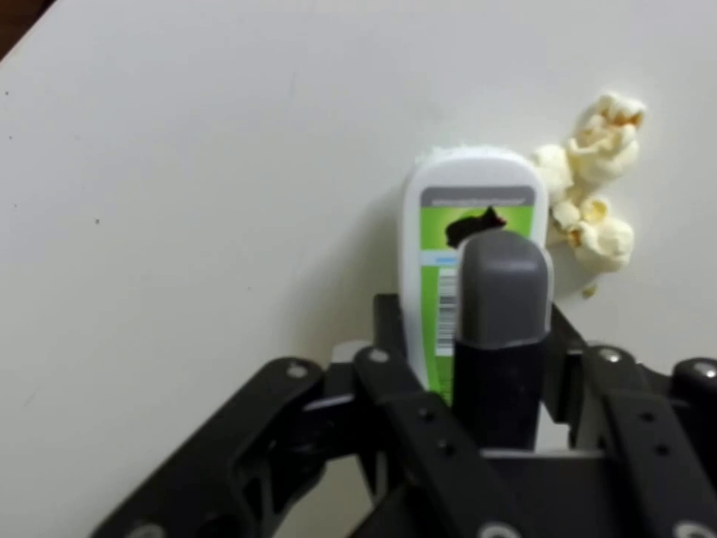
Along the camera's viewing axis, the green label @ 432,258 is 16 centimetres out.
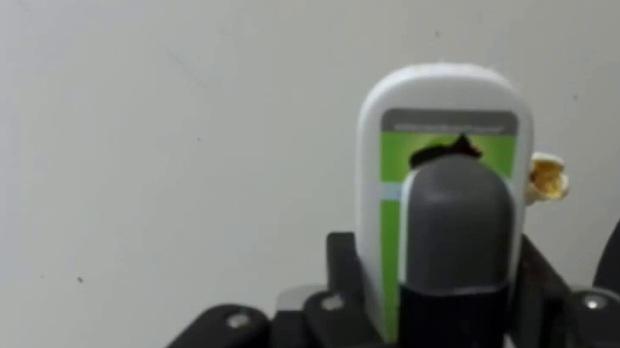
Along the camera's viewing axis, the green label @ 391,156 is 14 centimetres out.
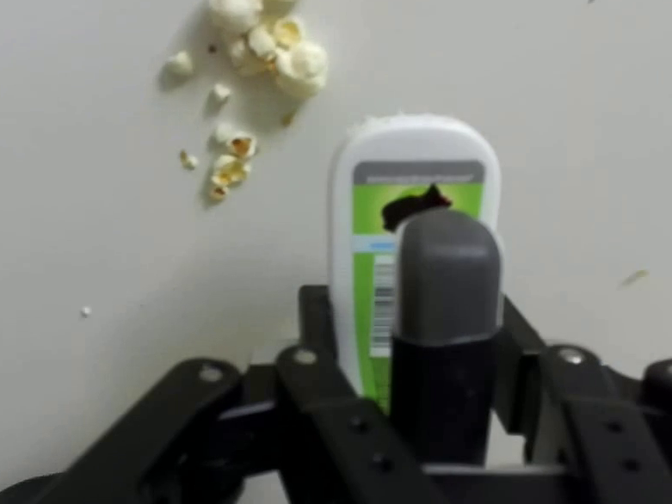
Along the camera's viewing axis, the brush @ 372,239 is 16 centimetres out.
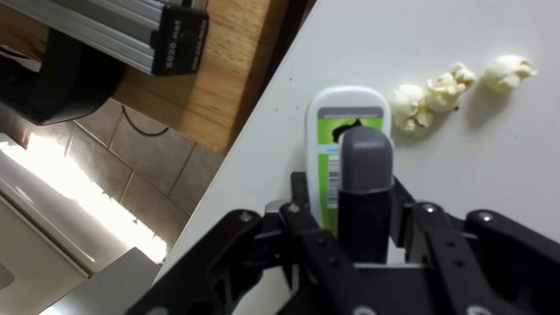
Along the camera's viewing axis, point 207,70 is 20 centimetres out.
